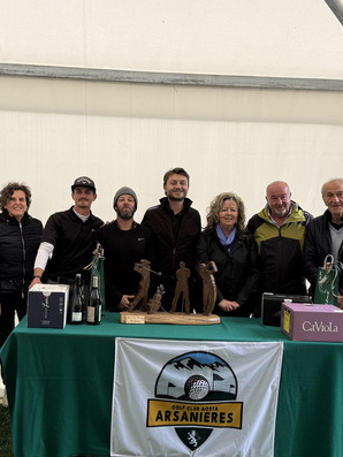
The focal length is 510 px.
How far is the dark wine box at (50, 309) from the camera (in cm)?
277.9
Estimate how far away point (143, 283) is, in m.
3.105
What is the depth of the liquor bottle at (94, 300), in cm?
294.1
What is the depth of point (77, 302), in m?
2.900
